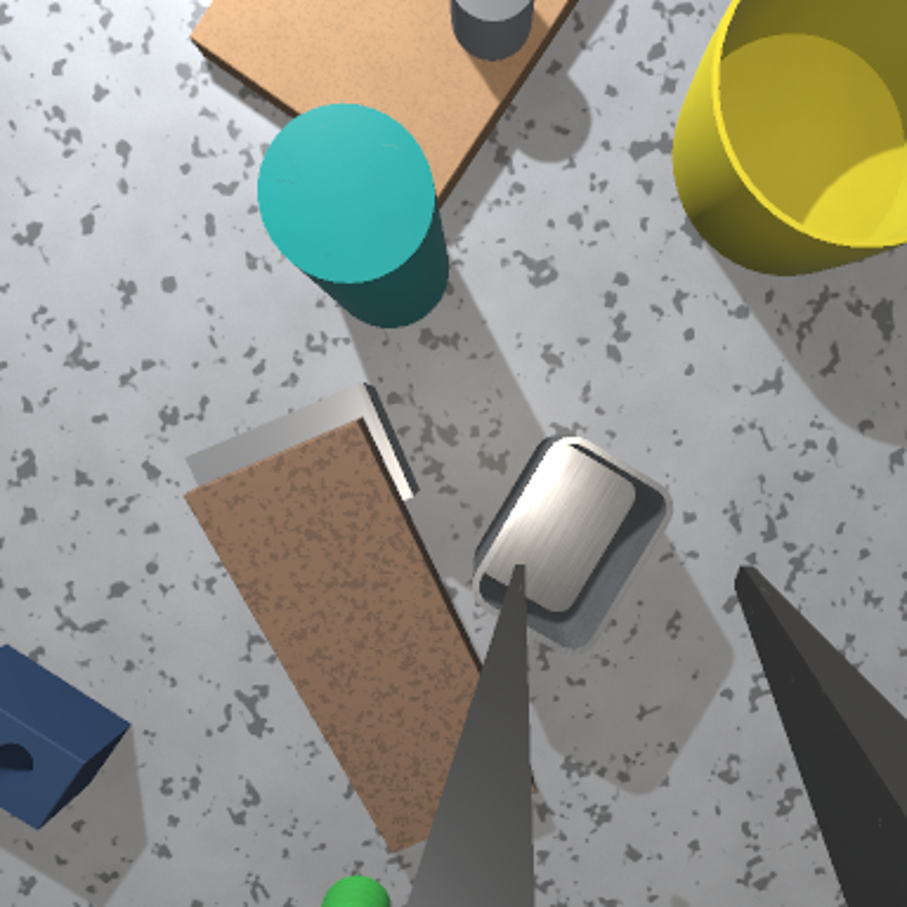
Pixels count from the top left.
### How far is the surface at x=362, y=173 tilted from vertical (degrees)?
around 90 deg

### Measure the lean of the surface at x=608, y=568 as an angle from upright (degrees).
around 1 deg

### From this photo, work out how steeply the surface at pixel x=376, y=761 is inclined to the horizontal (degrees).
around 9 deg

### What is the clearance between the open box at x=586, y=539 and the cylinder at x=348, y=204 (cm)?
around 7.5 cm

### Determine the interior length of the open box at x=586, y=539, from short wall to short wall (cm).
around 6.8 cm

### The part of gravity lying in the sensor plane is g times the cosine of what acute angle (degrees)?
around 86 deg

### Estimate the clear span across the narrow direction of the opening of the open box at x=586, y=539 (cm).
around 4.7 cm

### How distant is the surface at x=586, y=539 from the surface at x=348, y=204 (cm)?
around 16.0 cm

